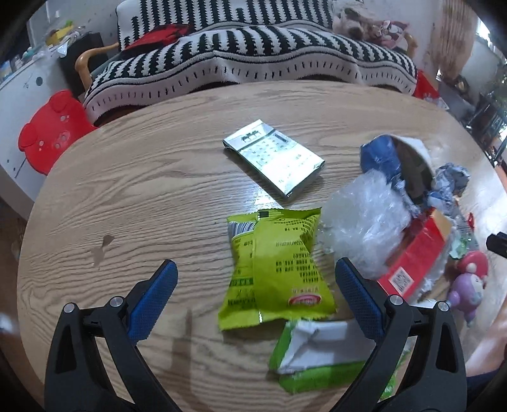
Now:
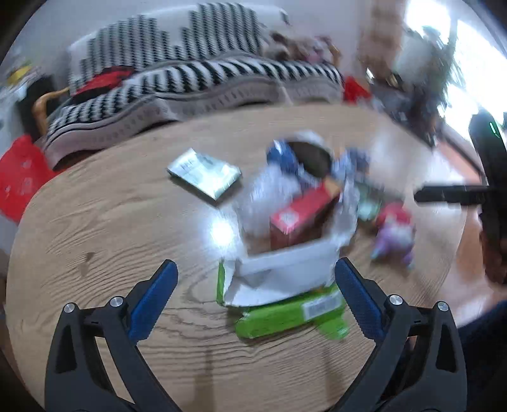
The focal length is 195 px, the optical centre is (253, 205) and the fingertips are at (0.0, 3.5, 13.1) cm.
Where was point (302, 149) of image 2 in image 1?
[405, 158]
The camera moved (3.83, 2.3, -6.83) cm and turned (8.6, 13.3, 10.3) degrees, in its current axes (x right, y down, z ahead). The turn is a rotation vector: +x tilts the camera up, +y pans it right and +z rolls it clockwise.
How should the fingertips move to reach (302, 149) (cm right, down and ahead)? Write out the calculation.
Match in image 1: (405, 158)
Lens distortion: too large to triangulate
Depth by eye ≈ 25.6 cm
Right of the camera ≈ 6.8 cm
Down from the camera ≈ -7.8 cm
Offset = (right, down, depth) − fingertips = (6.8, -7.8, 25.6) − (0.0, 3.5, 13.1) = (6.8, -11.3, 12.5) cm
Would closing now pinch that exact spot? no
